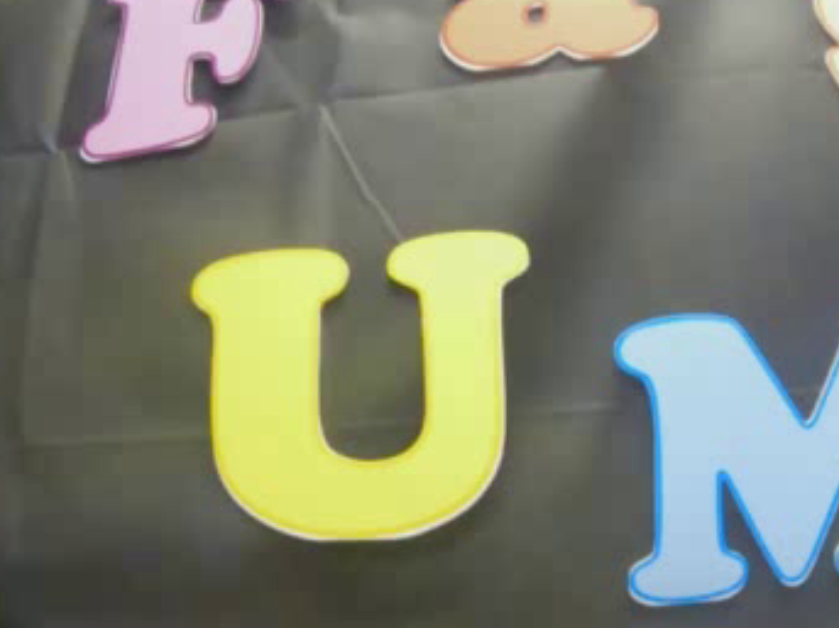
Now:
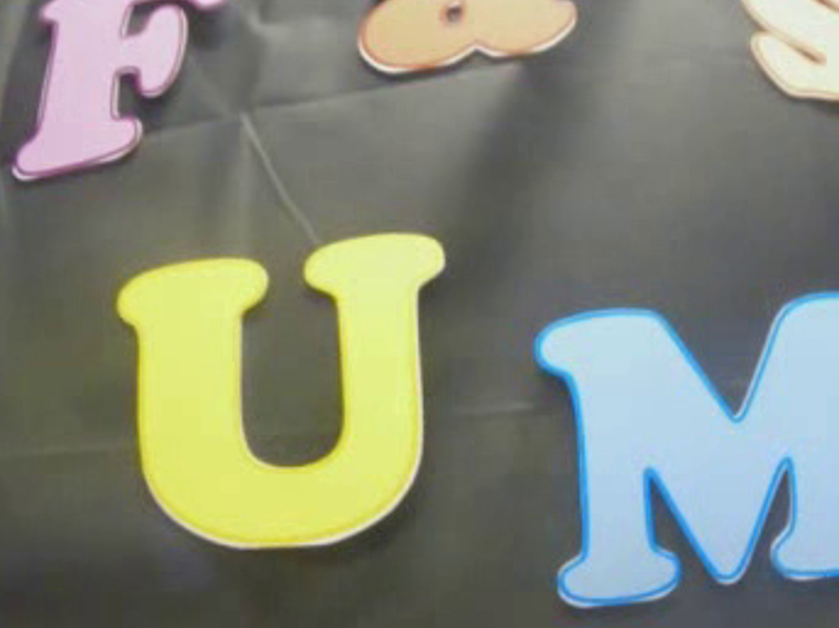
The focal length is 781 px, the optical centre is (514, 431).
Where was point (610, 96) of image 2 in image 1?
[688, 103]
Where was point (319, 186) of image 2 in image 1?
[399, 180]
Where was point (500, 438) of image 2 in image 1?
[577, 437]
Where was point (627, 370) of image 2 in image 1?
[703, 373]
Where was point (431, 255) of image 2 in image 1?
[516, 253]
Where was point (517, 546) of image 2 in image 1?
[590, 544]
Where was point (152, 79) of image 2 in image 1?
[228, 66]
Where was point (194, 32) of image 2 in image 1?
[270, 21]
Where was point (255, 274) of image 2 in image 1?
[336, 266]
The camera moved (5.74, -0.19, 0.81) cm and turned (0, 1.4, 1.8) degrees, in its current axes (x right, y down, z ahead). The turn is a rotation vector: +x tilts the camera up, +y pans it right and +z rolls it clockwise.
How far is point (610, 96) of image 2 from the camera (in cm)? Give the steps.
Match in image 1: (688, 103)
Lens distortion: too large to triangulate
Depth ≈ 79.2 cm
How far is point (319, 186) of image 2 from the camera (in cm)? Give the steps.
Match in image 1: (399, 180)
Lens distortion: too large to triangulate
Depth ≈ 78.8 cm
